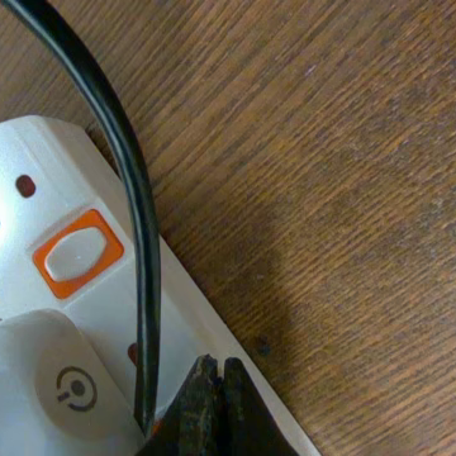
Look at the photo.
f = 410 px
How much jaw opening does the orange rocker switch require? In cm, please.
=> 1.5 cm
